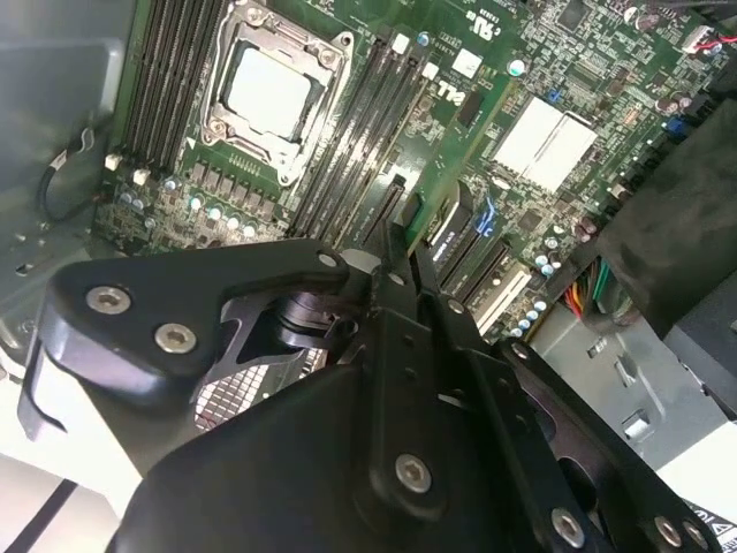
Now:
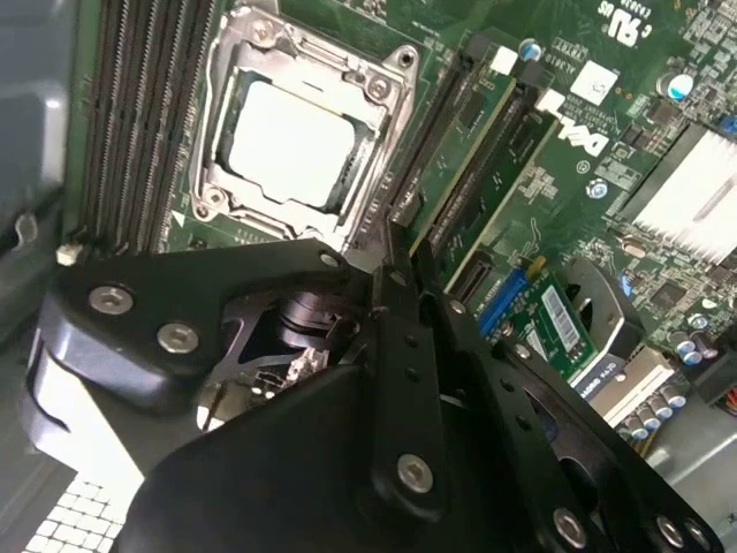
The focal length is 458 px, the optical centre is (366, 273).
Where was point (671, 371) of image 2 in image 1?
[530, 276]
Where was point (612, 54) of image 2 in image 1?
[477, 45]
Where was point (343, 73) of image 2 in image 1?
[305, 46]
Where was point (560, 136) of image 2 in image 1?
[447, 98]
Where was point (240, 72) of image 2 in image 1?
[238, 41]
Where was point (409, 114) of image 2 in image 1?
[347, 77]
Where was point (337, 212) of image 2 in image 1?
[299, 143]
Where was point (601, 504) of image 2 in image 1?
on the gripper
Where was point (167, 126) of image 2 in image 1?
[188, 75]
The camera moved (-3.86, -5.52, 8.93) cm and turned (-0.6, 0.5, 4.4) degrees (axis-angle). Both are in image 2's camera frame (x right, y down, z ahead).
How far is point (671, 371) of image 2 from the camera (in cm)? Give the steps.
Match in image 1: (530, 276)
Lens distortion: small
With the camera's turn undone = (530, 276) rotated by (0.6, -0.5, -4.4) degrees = (525, 259)
Shift in x = 525 - 671 = -146 px
Pixels from centre = 525 - 366 = 159 px
Depth = (focal length * move right - pixels from centre * move ahead) / shift = (458 * (-3.86) - 159 * 8.93) / (-146) = (-1767.88 - 1419.87) / (-146) = -3187.75 / (-146) = 21.8 cm
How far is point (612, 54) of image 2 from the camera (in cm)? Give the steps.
Match in image 1: (477, 45)
Lens distortion: small
With the camera's turn undone = (477, 45) rotated by (0.6, -0.5, -4.4) degrees = (455, 32)
Shift in x = 455 - 612 = -157 px
Pixels from centre = 455 - 366 = 89 px
Depth = (focal length * move right - pixels from centre * move ahead) / shift = (458 * (-3.86) - 89 * 8.93) / (-157) = (-1767.88 - 794.77) / (-157) = -2562.65 / (-157) = 16.3 cm
